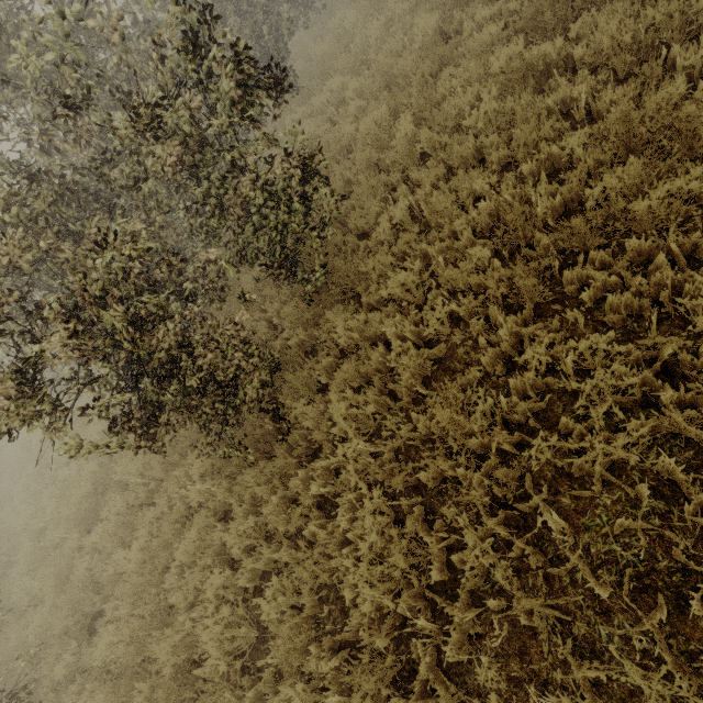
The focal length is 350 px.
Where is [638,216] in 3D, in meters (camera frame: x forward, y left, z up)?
(3.27, -2.68, 1.25)

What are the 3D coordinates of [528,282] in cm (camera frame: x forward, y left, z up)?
(366, -185, 72)

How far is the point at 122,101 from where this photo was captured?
15.0 feet

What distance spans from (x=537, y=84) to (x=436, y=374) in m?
4.72

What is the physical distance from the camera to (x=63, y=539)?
8.63m

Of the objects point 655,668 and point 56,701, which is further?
point 56,701

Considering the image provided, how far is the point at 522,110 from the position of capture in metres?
5.18

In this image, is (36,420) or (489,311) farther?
(489,311)

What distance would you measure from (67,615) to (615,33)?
39.1 ft

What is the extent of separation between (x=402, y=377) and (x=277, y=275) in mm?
2542

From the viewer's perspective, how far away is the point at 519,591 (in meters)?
2.77

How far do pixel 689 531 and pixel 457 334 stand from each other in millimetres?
2567

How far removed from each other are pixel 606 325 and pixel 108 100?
9.29 m

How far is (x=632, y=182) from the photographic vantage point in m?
3.49

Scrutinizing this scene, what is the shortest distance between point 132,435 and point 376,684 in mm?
7495

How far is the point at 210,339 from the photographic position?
14.0 ft

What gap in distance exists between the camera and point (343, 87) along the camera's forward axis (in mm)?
9531

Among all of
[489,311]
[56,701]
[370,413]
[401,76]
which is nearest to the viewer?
[489,311]

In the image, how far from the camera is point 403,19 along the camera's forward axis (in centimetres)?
892

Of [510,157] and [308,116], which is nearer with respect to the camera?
[510,157]

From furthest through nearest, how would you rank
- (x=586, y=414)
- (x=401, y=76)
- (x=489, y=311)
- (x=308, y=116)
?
1. (x=308, y=116)
2. (x=401, y=76)
3. (x=489, y=311)
4. (x=586, y=414)

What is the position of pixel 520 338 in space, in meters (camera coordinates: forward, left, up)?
(3.84, -1.84, 0.14)

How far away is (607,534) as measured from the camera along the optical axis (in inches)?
108
